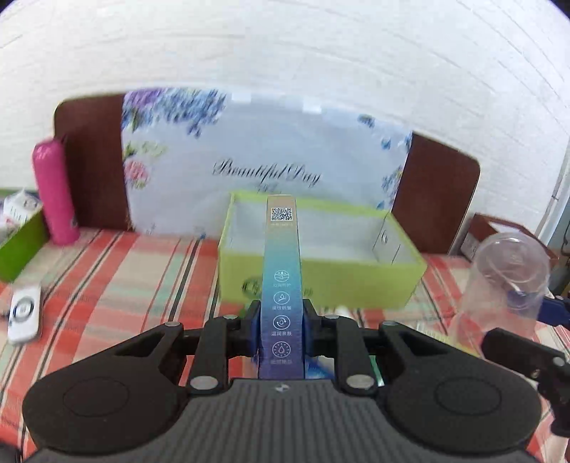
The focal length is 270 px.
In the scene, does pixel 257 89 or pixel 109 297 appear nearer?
pixel 109 297

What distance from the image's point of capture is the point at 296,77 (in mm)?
353

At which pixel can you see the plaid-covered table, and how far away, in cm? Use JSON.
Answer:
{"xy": [118, 278], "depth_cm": 33.4}

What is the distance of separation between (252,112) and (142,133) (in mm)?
175

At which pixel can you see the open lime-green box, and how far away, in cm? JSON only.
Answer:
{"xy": [321, 281], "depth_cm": 32.4}

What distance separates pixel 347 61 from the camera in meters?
0.340

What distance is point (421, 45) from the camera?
318 millimetres

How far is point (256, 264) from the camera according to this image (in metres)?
0.302

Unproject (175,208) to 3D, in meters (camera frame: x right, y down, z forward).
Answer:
(-0.182, -0.056, 0.426)

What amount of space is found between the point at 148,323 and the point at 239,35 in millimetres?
423

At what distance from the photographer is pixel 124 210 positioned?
417 mm

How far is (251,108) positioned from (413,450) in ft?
1.320

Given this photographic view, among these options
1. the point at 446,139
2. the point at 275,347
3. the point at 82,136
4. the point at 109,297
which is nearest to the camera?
the point at 275,347

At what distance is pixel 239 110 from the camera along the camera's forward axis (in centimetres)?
35.3

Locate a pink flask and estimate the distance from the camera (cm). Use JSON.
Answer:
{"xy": [55, 192], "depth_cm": 32.0}

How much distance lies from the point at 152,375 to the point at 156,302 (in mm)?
293

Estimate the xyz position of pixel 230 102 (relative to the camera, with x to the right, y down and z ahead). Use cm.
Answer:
(-7.5, -20.3, 34.4)

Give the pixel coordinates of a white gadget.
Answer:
(24, 313)

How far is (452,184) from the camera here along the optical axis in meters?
0.452

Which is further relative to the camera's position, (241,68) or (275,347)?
(241,68)

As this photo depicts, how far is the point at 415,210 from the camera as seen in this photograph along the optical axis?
476 millimetres
